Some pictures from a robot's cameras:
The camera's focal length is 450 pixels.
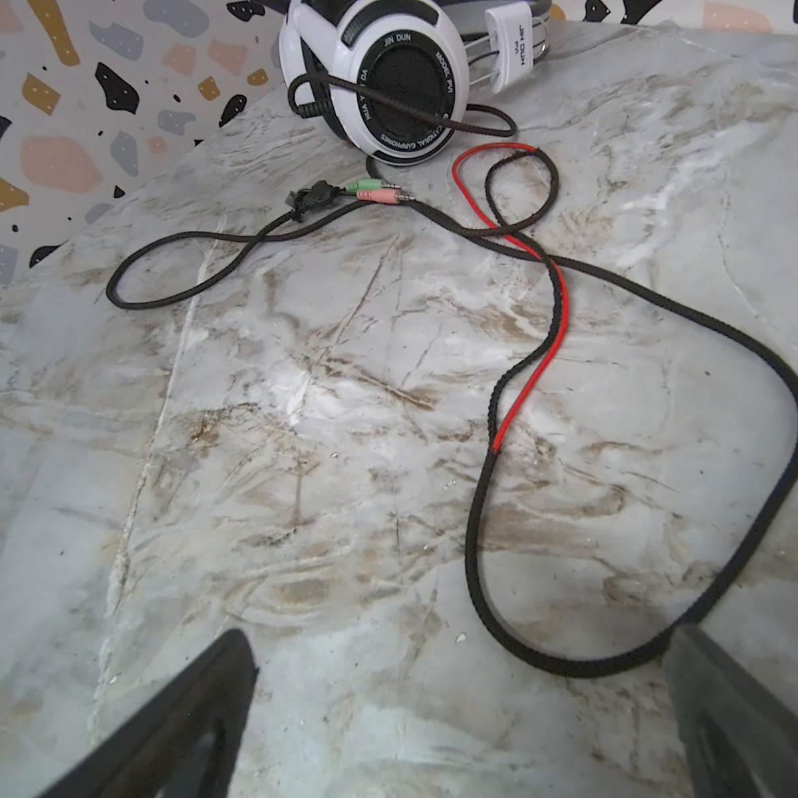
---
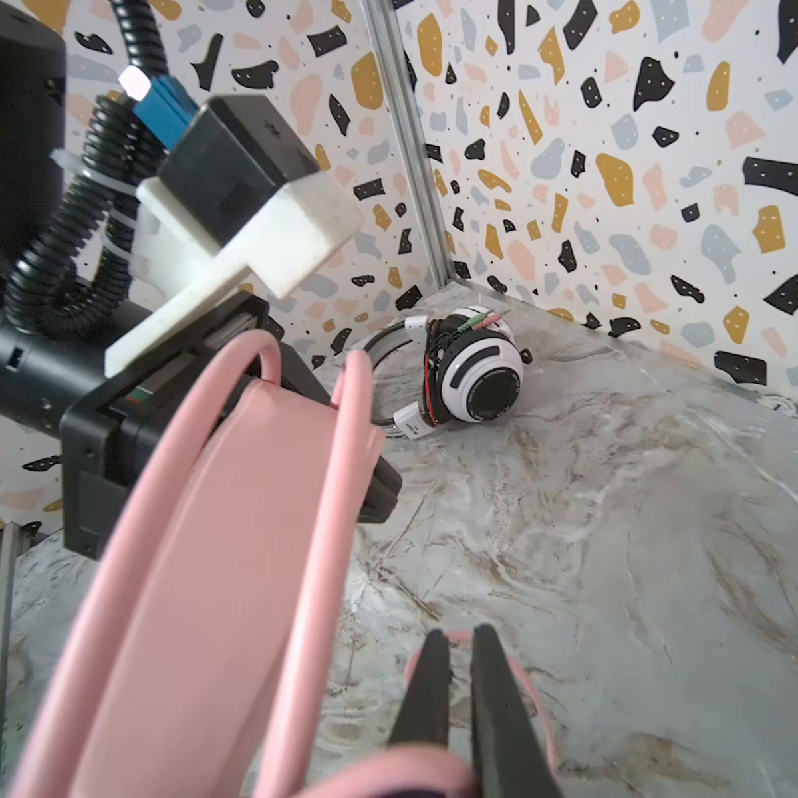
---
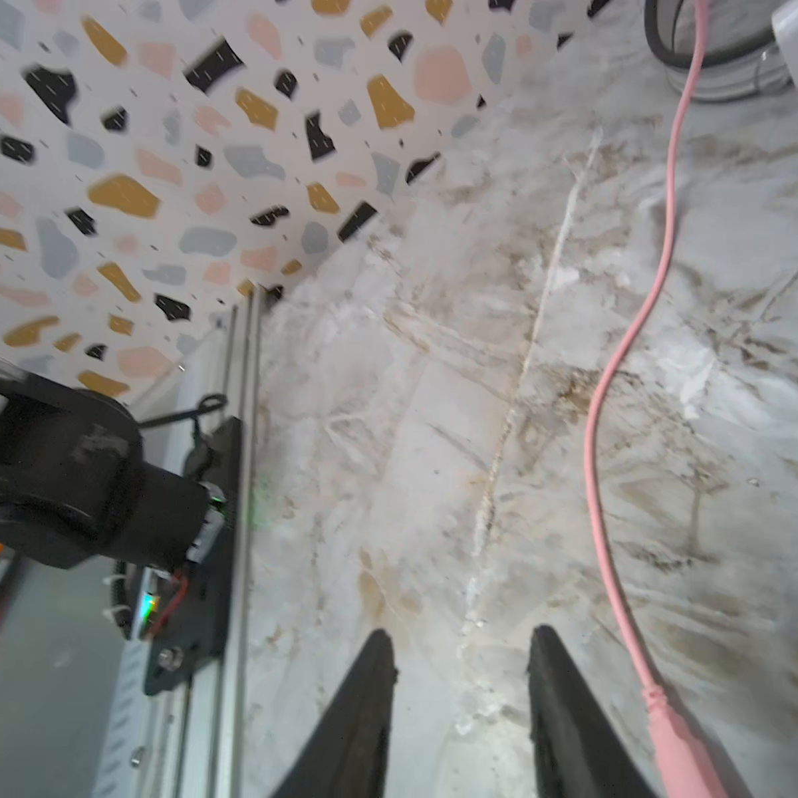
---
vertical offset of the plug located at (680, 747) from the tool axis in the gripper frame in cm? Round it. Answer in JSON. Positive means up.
{"up_cm": -7}
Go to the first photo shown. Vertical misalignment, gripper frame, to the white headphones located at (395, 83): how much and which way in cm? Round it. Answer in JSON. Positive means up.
{"up_cm": 13}
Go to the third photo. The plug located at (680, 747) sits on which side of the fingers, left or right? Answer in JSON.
{"value": "right"}
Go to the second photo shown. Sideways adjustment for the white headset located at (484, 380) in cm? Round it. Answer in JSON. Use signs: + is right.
{"right_cm": 3}
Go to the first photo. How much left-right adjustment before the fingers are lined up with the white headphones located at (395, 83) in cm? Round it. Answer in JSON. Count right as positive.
{"right_cm": -4}
